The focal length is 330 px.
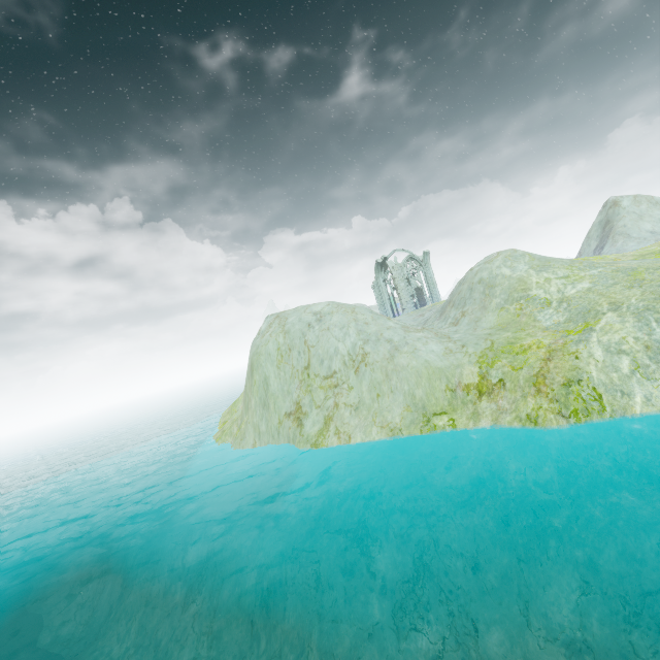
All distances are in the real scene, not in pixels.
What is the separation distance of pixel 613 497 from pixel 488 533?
4.03 m

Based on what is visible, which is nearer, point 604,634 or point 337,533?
point 604,634

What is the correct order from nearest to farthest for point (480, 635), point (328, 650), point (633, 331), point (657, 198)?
point (480, 635)
point (328, 650)
point (633, 331)
point (657, 198)

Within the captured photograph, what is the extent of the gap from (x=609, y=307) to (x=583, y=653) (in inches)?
505

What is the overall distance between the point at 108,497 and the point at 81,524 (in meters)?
3.92

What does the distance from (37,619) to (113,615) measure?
17.8 feet

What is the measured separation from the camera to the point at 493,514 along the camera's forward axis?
1180 cm

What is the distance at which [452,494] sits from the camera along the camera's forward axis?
12945 mm

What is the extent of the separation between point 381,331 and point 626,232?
170 ft

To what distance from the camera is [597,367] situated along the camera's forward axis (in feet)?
42.5

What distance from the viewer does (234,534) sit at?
1655 centimetres

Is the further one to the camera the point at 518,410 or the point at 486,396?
the point at 486,396

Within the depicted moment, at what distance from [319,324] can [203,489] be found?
13450mm

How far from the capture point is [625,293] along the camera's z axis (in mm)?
15227

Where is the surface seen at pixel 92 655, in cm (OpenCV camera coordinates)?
(-1171, 1602, 1625)

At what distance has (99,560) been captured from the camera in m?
21.4

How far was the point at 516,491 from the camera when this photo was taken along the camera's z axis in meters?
12.0

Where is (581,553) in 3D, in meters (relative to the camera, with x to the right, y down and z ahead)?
(7.59, 6.74, 9.97)

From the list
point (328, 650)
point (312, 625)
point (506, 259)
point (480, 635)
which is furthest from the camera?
point (506, 259)

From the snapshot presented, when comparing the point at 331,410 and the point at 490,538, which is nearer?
the point at 490,538

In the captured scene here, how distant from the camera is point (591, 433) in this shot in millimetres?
11914

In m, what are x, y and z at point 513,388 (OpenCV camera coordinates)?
(8.08, 2.57, 14.57)

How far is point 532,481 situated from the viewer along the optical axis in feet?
39.1
